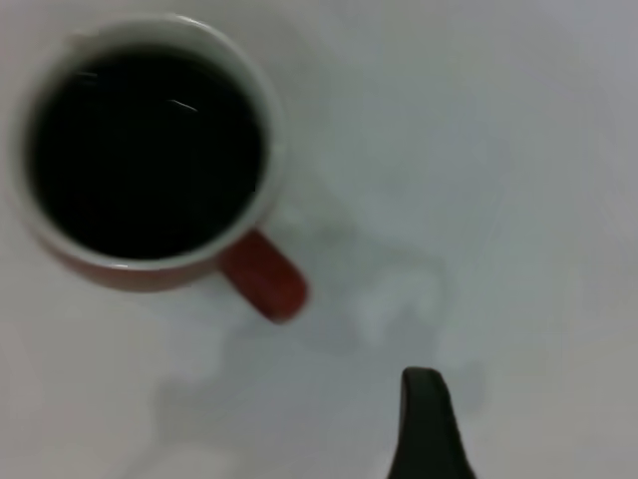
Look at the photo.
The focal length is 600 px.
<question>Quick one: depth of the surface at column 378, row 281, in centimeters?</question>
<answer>about 31.3 cm</answer>
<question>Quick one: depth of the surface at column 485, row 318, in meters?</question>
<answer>about 0.329 m</answer>
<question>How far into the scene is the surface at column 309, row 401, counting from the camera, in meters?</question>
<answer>about 0.299 m</answer>
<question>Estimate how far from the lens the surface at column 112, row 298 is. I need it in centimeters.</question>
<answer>about 27.7 cm</answer>
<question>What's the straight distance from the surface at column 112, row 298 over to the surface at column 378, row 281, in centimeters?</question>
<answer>about 13.0 cm</answer>
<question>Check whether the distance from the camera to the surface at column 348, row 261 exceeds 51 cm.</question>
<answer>no</answer>
